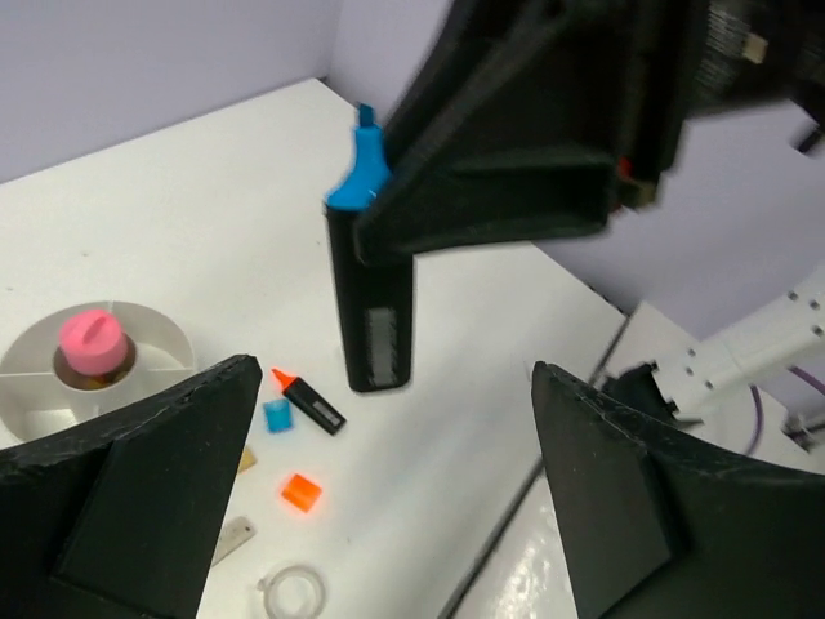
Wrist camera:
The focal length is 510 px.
side shift to align with the orange-tipped black marker @ (x=297, y=390): Left: 121 millimeters
the orange-tipped black marker @ (x=297, y=390) along-axis offset from the gripper tips: 202 millimeters
